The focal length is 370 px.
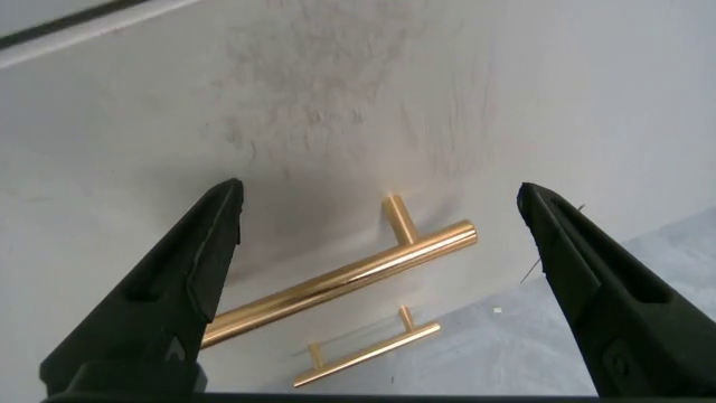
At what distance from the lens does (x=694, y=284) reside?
1.728 ft

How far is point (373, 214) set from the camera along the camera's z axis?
0.196m

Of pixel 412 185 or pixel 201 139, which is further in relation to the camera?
pixel 412 185

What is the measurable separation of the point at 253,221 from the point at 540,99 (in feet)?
0.486

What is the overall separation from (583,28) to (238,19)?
14.0 cm

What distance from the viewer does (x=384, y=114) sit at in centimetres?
14.8

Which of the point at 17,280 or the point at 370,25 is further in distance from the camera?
the point at 17,280

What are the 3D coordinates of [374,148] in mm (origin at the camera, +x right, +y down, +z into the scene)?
(8, -23, 160)

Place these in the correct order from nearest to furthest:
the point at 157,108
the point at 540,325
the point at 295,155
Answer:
the point at 157,108
the point at 295,155
the point at 540,325

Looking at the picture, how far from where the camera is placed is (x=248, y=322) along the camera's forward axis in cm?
16.4

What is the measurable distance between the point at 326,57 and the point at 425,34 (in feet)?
0.120

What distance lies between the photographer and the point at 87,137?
11.3 cm

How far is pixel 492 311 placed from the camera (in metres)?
0.553

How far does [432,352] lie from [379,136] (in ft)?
1.549

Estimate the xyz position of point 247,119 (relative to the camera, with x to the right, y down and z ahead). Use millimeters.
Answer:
(-37, -28, 127)

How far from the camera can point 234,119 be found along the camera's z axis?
0.125 metres

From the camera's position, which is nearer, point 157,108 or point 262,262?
point 157,108

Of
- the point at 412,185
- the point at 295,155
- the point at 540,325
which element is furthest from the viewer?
the point at 540,325

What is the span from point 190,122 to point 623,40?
192 millimetres

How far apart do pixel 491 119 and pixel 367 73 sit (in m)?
0.074

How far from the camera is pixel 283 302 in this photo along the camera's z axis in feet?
0.546

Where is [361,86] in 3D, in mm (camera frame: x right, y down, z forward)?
(3, -42, 134)

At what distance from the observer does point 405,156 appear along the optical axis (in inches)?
6.74
